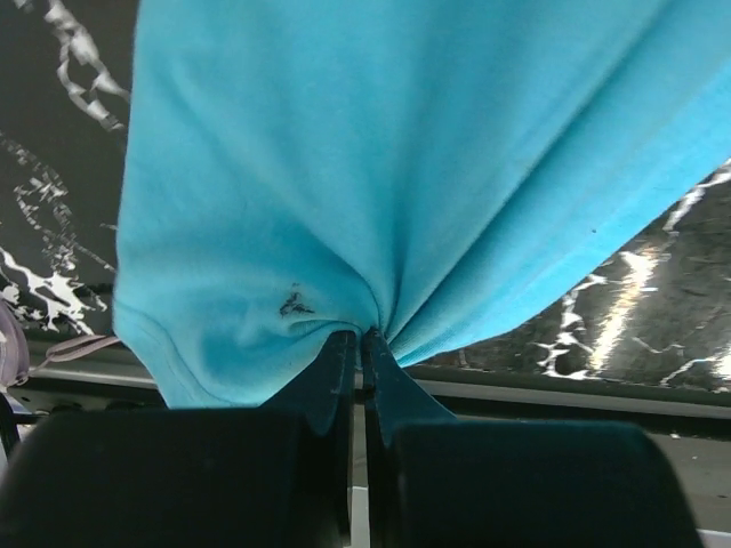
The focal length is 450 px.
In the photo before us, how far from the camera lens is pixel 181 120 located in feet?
0.408

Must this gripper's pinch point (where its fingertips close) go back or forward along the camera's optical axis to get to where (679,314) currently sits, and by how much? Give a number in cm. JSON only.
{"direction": "forward", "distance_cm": 2.9}

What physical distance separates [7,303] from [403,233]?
0.239 metres

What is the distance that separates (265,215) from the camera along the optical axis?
130mm

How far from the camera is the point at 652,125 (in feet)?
0.337

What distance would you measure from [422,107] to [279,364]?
0.293 feet

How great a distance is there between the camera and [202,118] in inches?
4.81

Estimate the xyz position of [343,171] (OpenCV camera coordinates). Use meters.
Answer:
(-0.007, -0.030, 0.127)

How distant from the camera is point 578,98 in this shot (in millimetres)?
102

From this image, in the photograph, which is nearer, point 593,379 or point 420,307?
point 420,307

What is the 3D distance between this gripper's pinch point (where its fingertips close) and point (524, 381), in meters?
0.117

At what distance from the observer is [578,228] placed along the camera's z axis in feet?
0.406

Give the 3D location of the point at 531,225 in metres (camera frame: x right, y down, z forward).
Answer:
(0.045, -0.014, 0.122)

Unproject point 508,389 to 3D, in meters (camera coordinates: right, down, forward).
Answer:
(0.074, 0.059, 0.233)

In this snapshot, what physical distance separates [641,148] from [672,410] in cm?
17.8

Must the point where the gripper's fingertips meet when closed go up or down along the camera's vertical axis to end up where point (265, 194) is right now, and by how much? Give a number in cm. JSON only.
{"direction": "up", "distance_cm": 4.3}

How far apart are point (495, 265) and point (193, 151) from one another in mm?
93

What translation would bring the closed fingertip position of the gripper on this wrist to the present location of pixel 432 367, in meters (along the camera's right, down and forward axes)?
(0.035, 0.026, 0.076)

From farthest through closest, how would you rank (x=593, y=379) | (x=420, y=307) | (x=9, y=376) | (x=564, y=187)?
(x=9, y=376) → (x=593, y=379) → (x=420, y=307) → (x=564, y=187)

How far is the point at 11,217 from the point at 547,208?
0.217 meters

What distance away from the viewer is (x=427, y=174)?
122 mm

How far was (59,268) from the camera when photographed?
0.213 meters

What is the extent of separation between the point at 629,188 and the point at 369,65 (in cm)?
7.5

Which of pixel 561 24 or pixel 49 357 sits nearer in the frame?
pixel 561 24

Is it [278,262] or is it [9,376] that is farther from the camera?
[9,376]

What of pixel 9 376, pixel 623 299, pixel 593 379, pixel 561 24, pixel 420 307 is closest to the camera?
pixel 561 24

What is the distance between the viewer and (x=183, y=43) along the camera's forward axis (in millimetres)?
116
